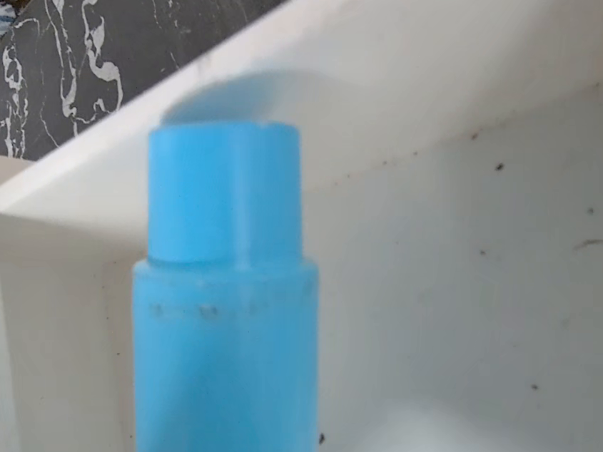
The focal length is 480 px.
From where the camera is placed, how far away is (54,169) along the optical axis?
96mm

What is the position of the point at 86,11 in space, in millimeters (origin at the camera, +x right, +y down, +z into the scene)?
(-153, -141, 330)

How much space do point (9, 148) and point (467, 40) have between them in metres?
0.401

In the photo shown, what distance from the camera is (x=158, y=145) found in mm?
69

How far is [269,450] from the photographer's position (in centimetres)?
6.4

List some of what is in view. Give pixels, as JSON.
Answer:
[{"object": "microphone", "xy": [225, 383]}]

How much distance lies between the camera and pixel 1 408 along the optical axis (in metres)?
0.090

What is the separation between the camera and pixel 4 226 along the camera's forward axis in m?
0.109

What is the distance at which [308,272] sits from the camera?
0.072 m

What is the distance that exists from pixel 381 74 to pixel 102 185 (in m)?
0.063

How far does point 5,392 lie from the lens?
0.092 meters

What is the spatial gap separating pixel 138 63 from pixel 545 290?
0.887ft

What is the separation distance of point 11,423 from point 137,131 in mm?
63

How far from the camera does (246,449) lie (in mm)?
63

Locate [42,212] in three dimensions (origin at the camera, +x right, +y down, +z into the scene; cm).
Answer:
(-6.4, -0.3, 11.0)
